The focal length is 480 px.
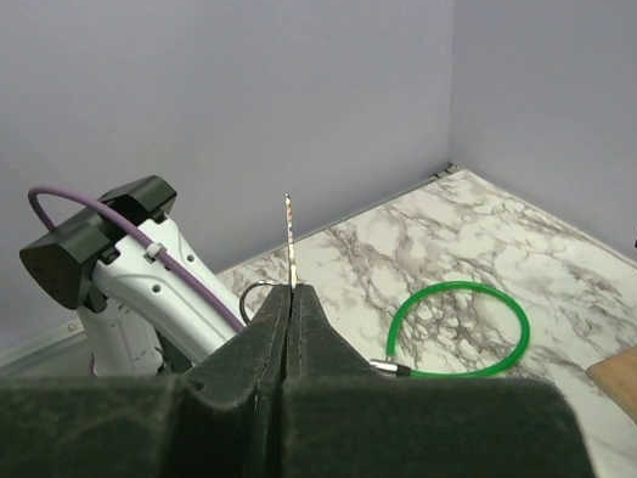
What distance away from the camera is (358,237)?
0.942m

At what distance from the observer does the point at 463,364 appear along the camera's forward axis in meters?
0.691

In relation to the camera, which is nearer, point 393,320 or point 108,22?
point 108,22

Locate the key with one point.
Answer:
(289, 234)

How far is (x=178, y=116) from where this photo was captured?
75.8cm

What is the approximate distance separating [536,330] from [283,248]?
0.470 metres

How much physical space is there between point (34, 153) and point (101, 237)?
46.6 centimetres

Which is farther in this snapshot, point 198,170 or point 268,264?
point 268,264

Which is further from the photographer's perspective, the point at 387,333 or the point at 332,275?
the point at 332,275

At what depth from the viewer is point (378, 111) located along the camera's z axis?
96.0cm

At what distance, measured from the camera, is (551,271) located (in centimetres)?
81.0

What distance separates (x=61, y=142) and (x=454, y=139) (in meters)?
0.803

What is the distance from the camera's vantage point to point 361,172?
1.020 meters

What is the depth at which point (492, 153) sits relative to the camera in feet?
3.295

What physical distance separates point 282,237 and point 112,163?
37.5 centimetres

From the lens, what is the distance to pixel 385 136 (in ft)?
3.295

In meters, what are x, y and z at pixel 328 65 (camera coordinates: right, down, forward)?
(0.018, -0.311, 0.849)

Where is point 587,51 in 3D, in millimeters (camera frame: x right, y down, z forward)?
(418, -291, 733)
